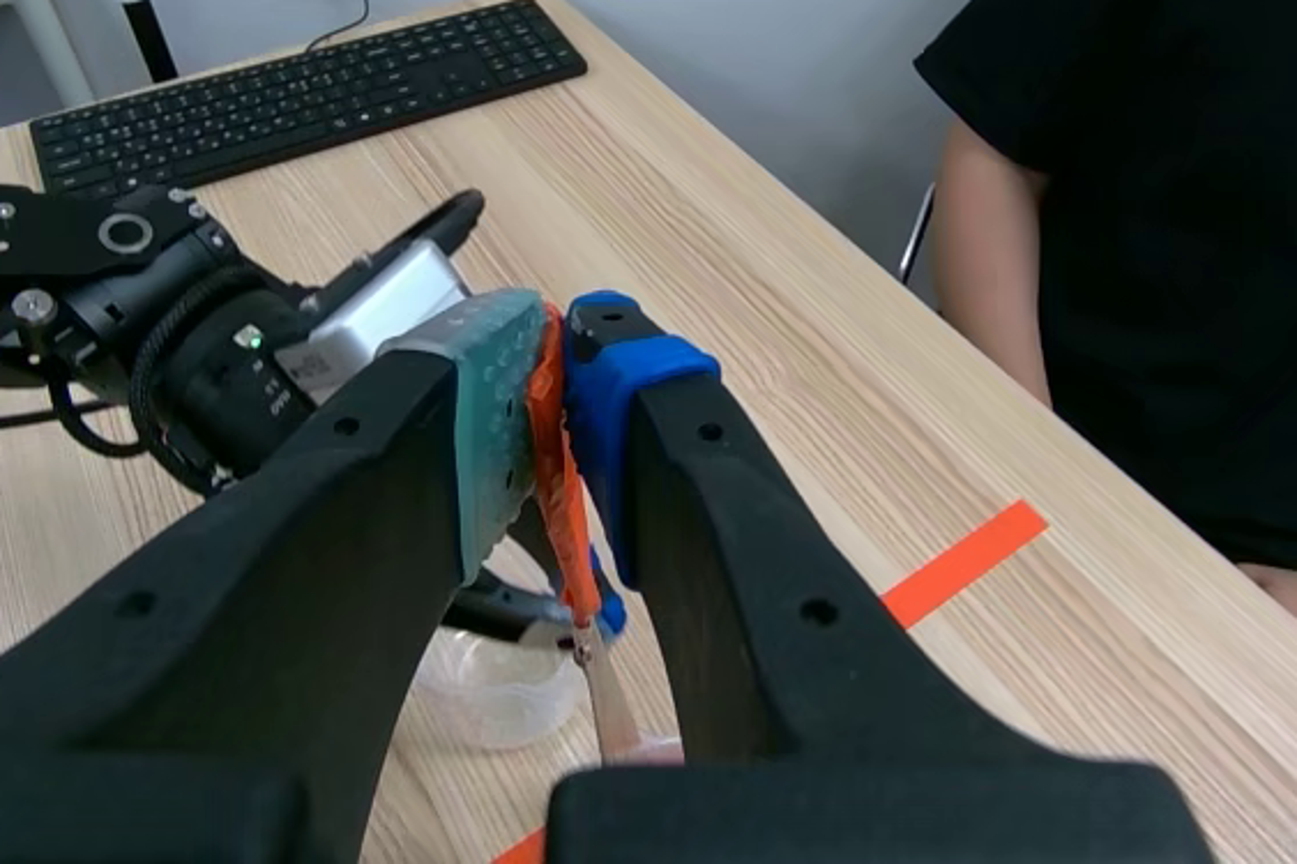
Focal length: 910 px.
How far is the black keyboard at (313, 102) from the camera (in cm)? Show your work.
True span ≈ 41.7 cm
Opposite edges: (43, 170), (566, 40)
Span in the image = √((566 − 43)² + (170 − 40)²) = 539 px
Distance = focal length × true span / span in the image = 910 × 41.7 / 539 = 70.4 cm
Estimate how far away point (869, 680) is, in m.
0.06
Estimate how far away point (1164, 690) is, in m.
0.43
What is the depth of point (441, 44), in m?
0.78
